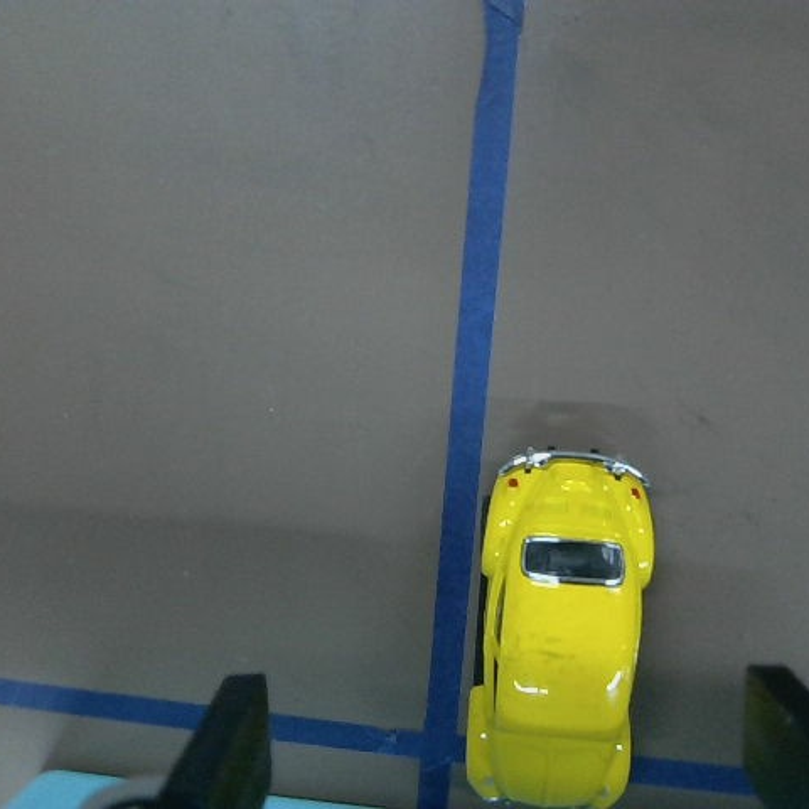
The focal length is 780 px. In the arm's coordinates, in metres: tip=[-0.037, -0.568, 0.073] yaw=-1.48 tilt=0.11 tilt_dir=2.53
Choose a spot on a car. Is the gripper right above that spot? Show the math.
Car: pixel (568, 521)
Going straight down, the gripper lands at: (502, 612)
Error right in the picture ≈ 0.017 m
Error up in the picture ≈ 0.021 m
Picture right, in the arm's axes = (cos(yaw), sin(yaw)) = (cos(-1.48), sin(-1.48)) = (0.091, -0.996)
Picture up, in the arm's axes = (-sin(yaw), cos(yaw)) = (0.996, 0.091)
Move = error right × picture right + error up × picture up = 0.017 × (0.091, -0.996) + 0.021 × (0.996, 0.091) = (0.022, -0.015) m
Target = tip + move = (-0.037, -0.568) + (0.022, -0.015) = (-0.015, -0.583) m
Distance to move = √(0.022² + (-0.015)²) = 0.027 m
Lined up (within 0.02 m)? 0.027 ≥ 0.02, so no
